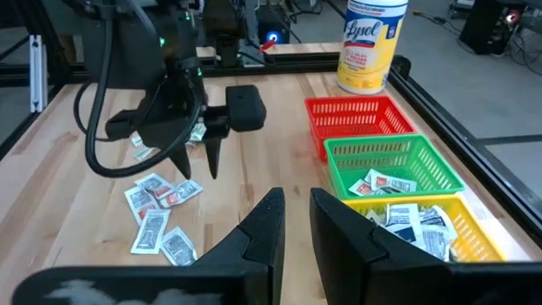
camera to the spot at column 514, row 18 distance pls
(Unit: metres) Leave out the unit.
2.744

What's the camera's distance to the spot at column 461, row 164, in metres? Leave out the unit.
0.473

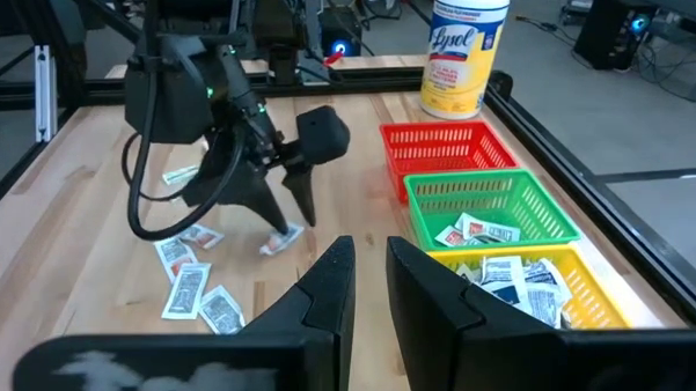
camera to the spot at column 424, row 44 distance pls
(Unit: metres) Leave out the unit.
3.239

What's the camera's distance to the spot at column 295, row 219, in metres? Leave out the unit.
0.452

